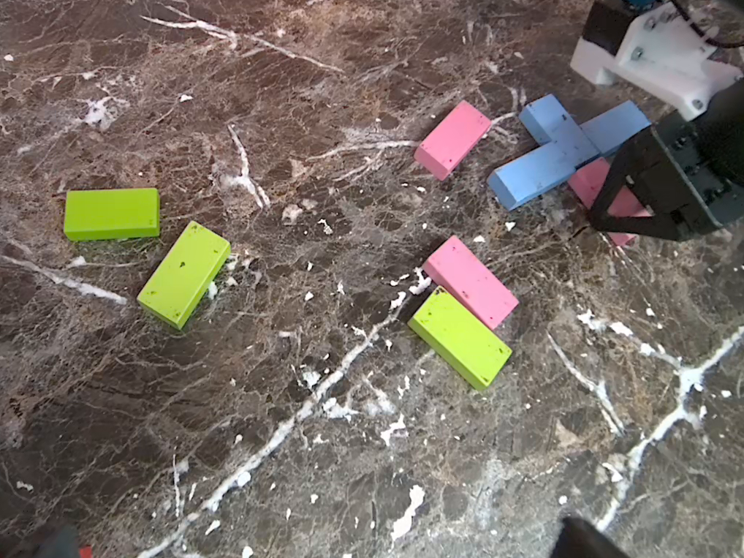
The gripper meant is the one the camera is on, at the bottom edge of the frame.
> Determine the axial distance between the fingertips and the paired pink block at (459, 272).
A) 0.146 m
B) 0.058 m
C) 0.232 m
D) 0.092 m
C
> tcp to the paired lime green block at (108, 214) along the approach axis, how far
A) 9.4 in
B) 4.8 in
A
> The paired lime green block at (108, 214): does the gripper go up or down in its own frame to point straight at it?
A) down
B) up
A
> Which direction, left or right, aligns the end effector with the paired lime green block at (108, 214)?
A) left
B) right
A
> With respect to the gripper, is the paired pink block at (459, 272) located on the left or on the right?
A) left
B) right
B
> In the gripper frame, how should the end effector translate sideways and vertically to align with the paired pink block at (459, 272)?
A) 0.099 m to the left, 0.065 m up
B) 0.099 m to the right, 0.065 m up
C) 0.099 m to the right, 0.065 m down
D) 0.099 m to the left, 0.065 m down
C
